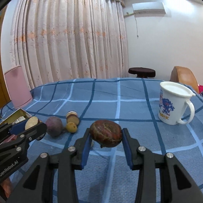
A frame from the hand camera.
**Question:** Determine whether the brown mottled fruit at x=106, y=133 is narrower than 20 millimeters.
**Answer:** Nope

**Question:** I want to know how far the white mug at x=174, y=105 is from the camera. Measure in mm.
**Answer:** Approximately 185 millimeters

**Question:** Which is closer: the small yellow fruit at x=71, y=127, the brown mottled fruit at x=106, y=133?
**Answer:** The brown mottled fruit

